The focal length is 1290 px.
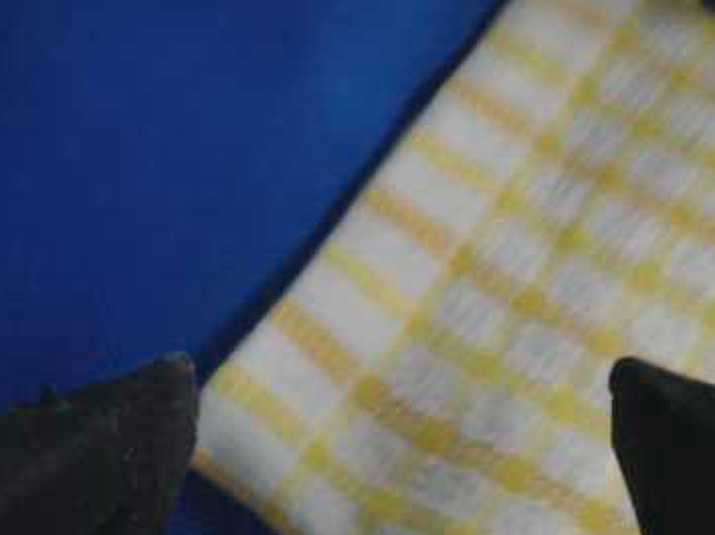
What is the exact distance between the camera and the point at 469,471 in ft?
0.618

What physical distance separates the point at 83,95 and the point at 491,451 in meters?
0.091

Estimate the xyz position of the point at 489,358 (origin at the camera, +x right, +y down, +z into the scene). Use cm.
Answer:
(2.0, 1.4, 19.8)

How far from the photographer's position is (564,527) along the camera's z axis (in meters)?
0.184

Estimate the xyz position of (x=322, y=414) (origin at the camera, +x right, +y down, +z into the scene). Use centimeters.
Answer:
(-0.5, 2.2, 19.2)

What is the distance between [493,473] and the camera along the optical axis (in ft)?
0.617

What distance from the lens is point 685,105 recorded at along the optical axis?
8.65 inches

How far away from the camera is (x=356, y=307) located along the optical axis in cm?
20.0

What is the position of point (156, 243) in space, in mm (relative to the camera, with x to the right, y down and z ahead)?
(-32, -4, 207)

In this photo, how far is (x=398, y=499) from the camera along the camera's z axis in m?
0.186

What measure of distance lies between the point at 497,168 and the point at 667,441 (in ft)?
0.271

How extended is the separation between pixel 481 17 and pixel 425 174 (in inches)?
1.43

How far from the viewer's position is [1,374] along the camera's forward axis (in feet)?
0.649

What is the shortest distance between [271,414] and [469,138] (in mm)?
59

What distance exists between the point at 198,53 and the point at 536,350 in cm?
7.8

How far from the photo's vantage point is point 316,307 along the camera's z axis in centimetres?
20.0

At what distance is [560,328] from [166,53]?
3.23 inches

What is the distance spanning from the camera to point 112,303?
0.202m
